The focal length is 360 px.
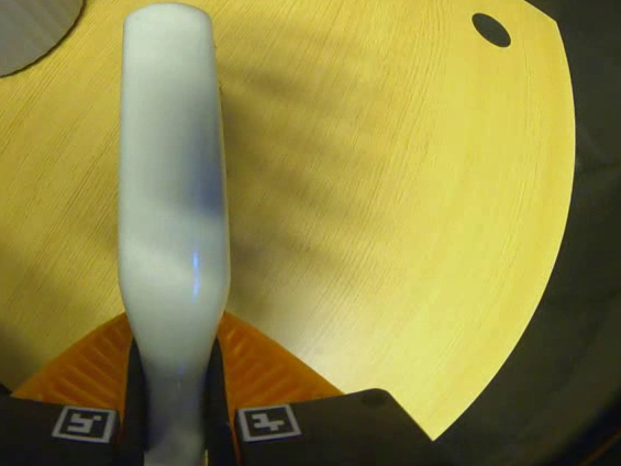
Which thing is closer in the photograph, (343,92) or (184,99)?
(184,99)

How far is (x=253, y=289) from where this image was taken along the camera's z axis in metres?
0.195

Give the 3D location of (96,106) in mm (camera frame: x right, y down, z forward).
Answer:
(-131, -91, 177)

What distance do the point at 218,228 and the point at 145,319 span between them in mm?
36

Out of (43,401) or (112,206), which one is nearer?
(43,401)

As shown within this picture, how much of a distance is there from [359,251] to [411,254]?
3.7 cm

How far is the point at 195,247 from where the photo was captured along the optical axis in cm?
8.8

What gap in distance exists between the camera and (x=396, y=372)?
0.219 metres

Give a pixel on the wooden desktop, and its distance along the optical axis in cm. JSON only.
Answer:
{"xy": [363, 193], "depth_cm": 20.3}

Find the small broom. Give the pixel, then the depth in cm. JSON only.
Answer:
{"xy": [174, 193], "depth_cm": 8.5}

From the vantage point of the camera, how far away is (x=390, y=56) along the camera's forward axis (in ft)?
0.692

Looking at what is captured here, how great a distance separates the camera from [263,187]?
0.191 meters

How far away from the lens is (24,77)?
0.166m

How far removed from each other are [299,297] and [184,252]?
4.79 inches

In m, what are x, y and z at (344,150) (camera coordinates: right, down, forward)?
(0.022, -0.053, 0.202)

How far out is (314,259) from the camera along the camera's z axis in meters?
0.199

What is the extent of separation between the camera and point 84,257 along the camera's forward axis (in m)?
0.173

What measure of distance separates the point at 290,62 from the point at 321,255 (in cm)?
13.4
